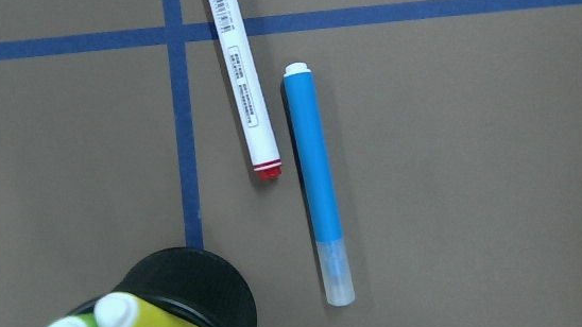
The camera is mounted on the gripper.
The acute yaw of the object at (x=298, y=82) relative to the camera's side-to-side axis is 79°.
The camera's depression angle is 86°.
